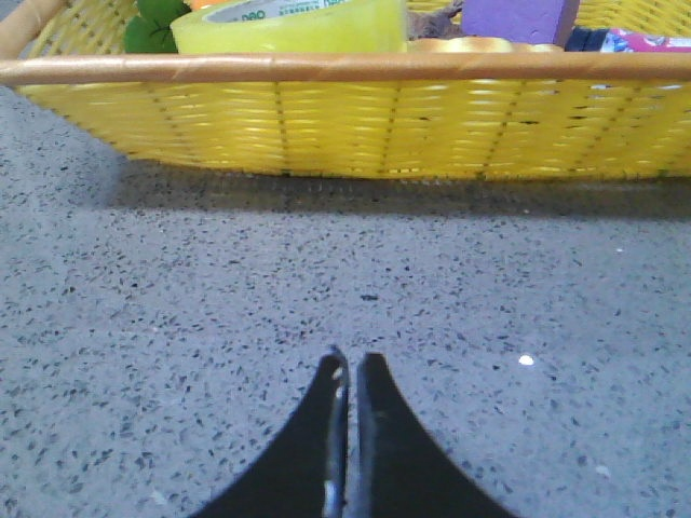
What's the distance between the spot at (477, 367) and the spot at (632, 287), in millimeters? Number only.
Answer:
77
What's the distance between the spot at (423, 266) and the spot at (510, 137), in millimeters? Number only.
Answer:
66
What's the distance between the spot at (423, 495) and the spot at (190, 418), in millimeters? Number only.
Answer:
107
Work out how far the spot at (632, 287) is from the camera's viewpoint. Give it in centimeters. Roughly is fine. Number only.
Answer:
20
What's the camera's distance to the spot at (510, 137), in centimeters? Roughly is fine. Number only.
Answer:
22
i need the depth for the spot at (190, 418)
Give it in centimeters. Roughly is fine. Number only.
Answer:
16
